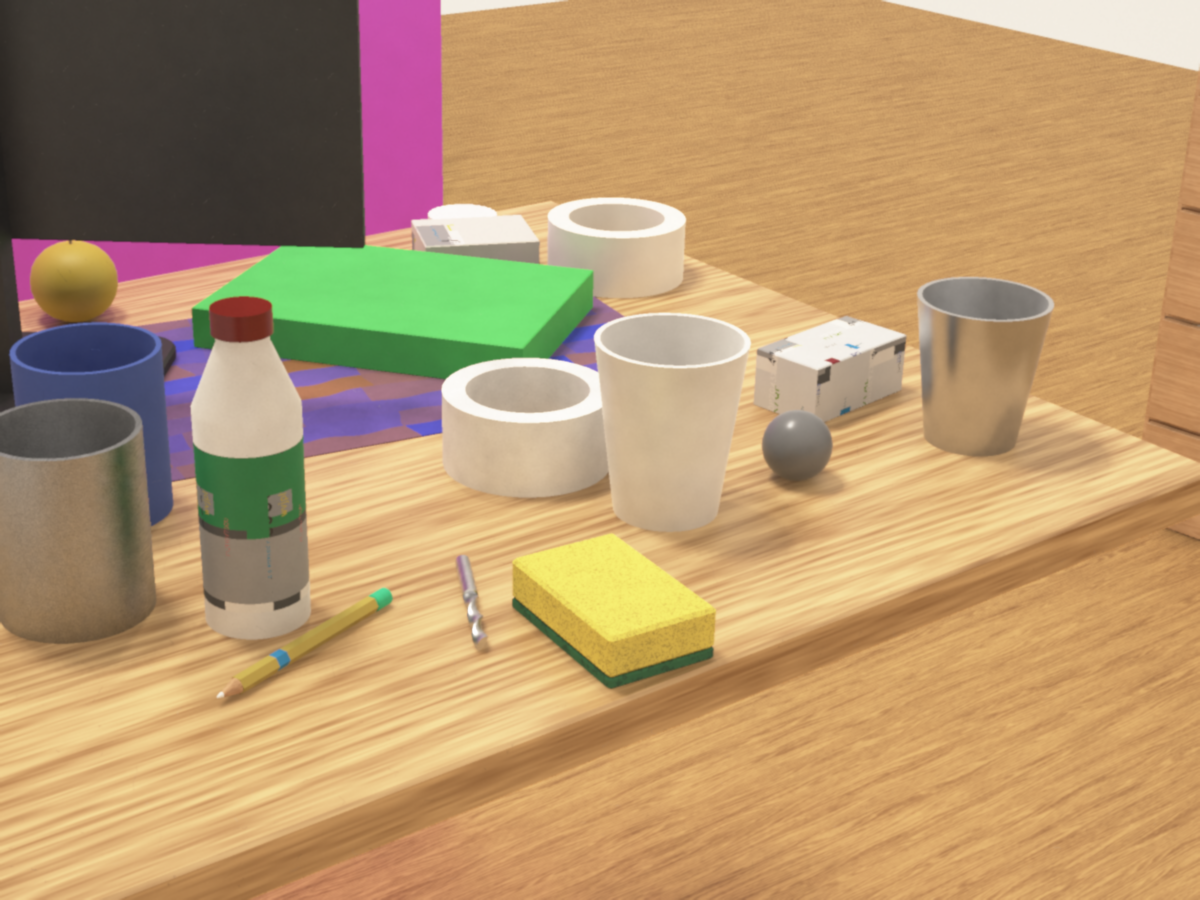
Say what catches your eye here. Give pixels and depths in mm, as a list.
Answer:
- bottle (250, 479): 900 mm

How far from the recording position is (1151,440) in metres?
2.806

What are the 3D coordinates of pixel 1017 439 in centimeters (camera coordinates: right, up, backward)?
(26.8, 0.7, -119.2)

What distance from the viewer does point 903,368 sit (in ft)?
4.275

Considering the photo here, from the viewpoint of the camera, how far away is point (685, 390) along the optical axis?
1011mm

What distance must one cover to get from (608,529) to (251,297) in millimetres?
262

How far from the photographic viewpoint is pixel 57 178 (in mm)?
1163

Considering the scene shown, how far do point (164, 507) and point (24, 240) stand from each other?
0.615 metres

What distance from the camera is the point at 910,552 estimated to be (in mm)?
1042

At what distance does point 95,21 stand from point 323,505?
1.077ft

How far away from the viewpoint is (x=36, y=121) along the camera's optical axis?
1.149 m

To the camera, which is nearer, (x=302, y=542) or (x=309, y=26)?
(x=302, y=542)

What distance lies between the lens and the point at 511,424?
1077mm

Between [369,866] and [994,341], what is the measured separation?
3.771 feet

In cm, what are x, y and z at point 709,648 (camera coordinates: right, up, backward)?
(5.5, -9.9, -92.6)

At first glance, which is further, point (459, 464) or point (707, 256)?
point (707, 256)

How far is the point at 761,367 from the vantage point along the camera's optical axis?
4.002ft

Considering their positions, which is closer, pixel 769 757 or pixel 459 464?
pixel 459 464
